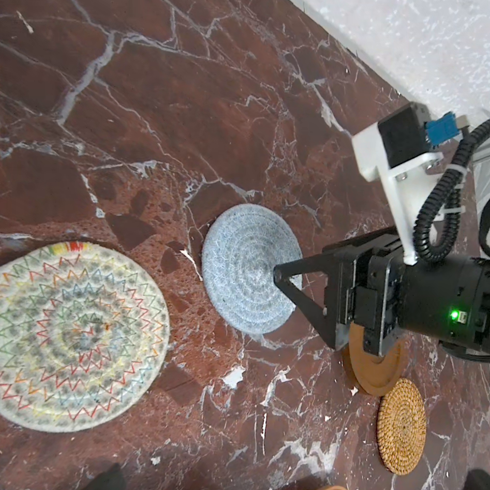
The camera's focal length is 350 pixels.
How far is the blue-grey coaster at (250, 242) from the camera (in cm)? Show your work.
Physical size ~ 10.5 cm
Edge pixels: (241, 330), (259, 205)
Size in pixels = sqrt((259 - 241)**2 + (330 - 205)**2) = 126 px
Depth = focal length * physical size / size in pixels = 350 * 10.5 / 126 = 29.2 cm
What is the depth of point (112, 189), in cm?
23.6
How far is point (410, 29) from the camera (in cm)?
47.3
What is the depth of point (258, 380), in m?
0.30
